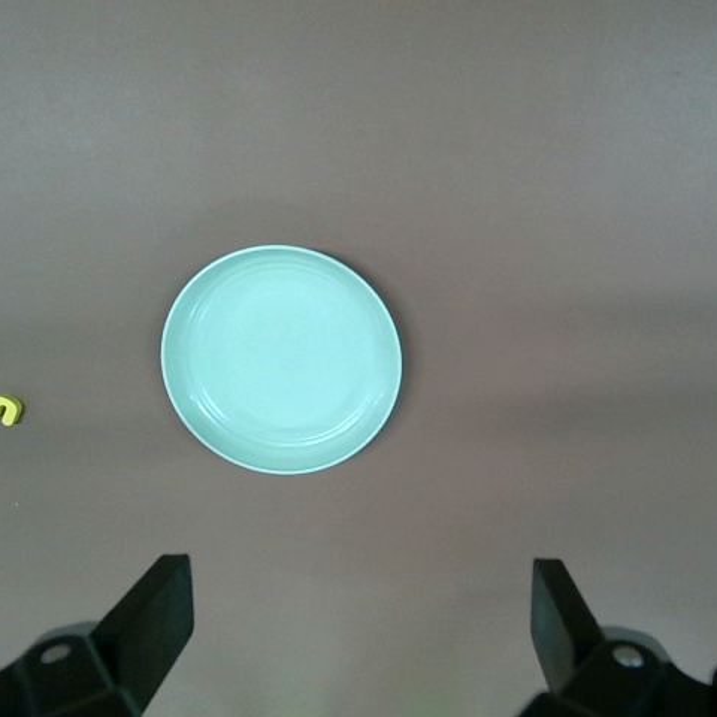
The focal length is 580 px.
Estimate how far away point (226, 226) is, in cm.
47.3
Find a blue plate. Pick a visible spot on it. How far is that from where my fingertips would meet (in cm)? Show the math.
Where the fingertips would meet: pixel (367, 571), depth ≈ 16.4 cm
Blue plate: pixel (284, 351), depth ≈ 50.0 cm
Ahead = object depth − fingertip depth = 50.0 − 16.4 = 33.6 cm
Right of the fingertips ≈ -9.3 cm
Down from the fingertips ≈ -6.7 cm
Distance = √(ahead² + right² + down²) = √(33.6² + (-9.3)² + (-6.7)²) = 35.5 cm
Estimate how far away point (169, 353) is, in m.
0.479
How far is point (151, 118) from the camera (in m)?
0.449
